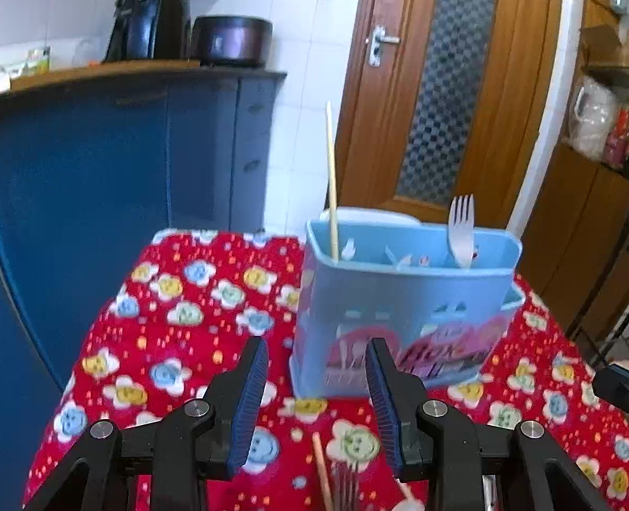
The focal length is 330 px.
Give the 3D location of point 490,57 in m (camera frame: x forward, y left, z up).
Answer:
(1.024, -0.716, 0.816)

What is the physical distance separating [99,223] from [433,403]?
0.631 meters

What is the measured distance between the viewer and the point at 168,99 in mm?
620

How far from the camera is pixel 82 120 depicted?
15.83 inches

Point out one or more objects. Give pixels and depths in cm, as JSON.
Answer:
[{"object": "pot", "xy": [231, 41], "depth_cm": 94.4}, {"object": "chopstick", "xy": [328, 503], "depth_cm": 16.9}, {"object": "blue kitchen counter", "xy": [77, 195], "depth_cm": 44.6}, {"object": "red flowered tablecloth", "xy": [199, 322], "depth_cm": 31.4}, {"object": "air fryer", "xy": [151, 19], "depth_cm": 63.7}, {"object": "white plastic fork", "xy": [462, 229], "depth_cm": 25.3}]

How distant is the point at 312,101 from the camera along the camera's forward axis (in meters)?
1.298

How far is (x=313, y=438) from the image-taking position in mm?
209

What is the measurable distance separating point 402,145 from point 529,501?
1.390 meters

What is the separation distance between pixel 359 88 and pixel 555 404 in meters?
1.272

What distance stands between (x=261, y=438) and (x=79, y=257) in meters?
0.496

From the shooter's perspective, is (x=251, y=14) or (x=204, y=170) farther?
(x=251, y=14)

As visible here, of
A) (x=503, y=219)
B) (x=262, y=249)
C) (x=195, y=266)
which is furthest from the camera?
(x=503, y=219)

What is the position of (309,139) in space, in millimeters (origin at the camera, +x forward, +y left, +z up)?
(1384, 23, 510)

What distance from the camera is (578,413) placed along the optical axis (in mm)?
233

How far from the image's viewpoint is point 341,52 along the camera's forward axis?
1.168m

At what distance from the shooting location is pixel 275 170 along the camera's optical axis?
1.483 m

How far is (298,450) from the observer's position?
20.1 cm

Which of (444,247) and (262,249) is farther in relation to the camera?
(262,249)
